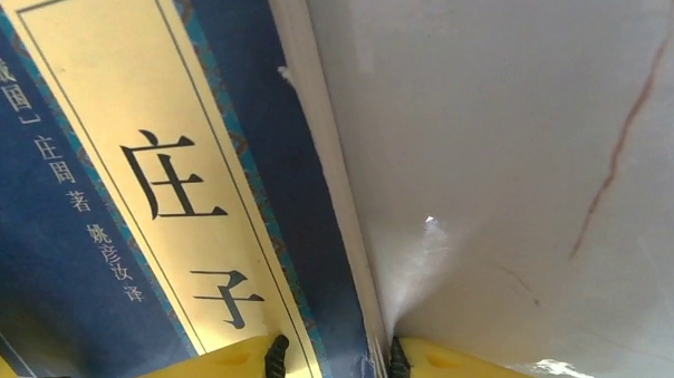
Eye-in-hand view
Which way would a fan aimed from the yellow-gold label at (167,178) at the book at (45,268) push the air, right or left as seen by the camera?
Left
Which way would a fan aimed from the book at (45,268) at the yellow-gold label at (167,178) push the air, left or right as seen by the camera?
Right
